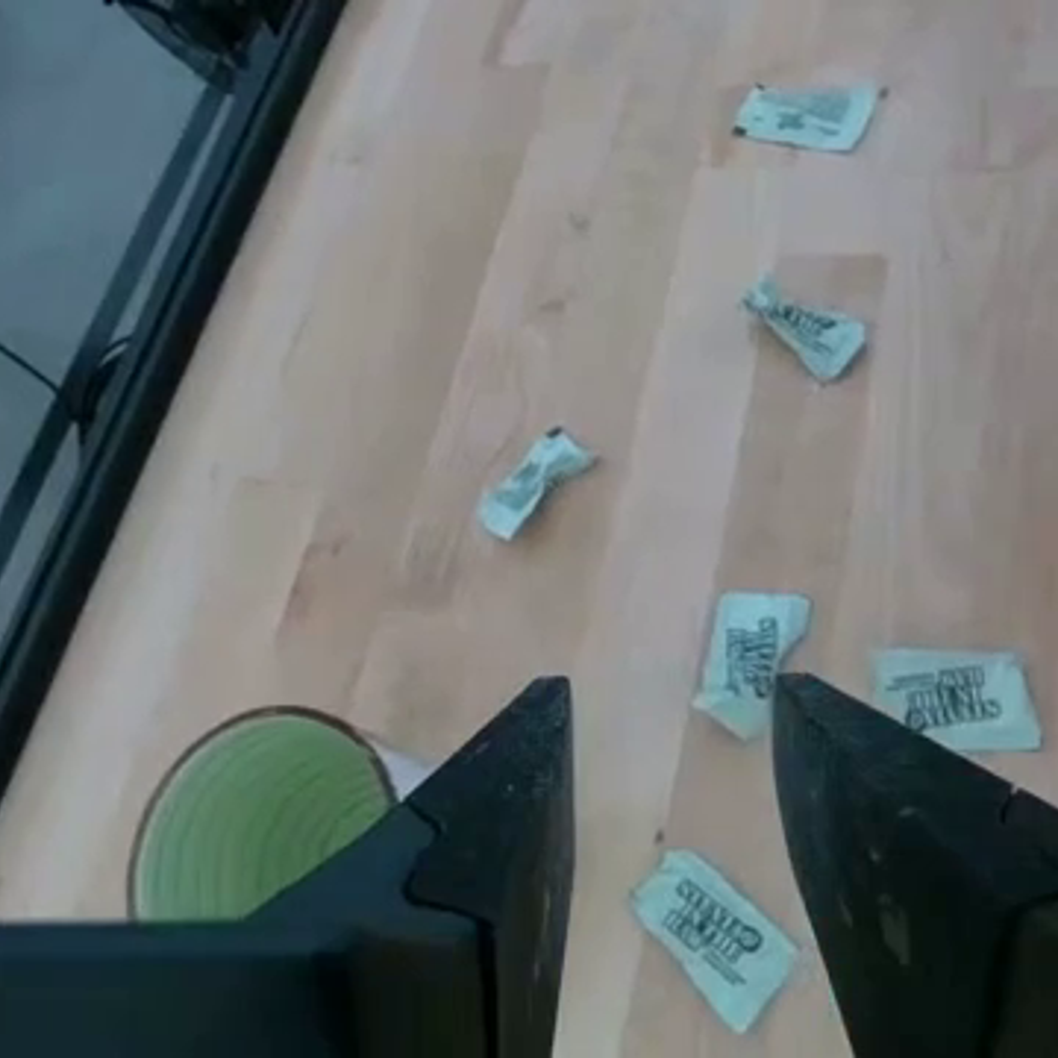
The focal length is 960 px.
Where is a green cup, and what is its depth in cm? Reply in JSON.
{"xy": [271, 794], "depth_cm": 27.4}
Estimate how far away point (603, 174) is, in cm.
47.6
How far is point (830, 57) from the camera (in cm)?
46.3
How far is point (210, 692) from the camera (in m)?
0.420
